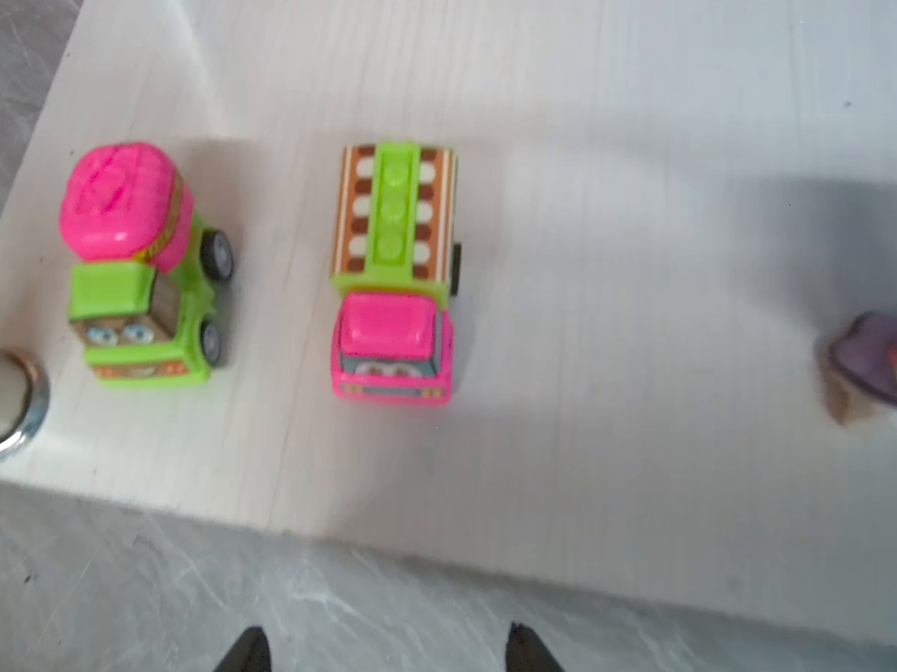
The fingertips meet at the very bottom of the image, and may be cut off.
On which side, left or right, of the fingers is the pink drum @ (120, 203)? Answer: left
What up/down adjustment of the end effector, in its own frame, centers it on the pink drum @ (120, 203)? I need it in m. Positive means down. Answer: -0.076
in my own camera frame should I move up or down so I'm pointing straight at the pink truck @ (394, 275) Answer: up
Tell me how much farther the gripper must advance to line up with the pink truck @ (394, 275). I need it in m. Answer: 0.030
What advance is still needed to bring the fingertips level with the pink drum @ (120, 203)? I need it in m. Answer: 0.045
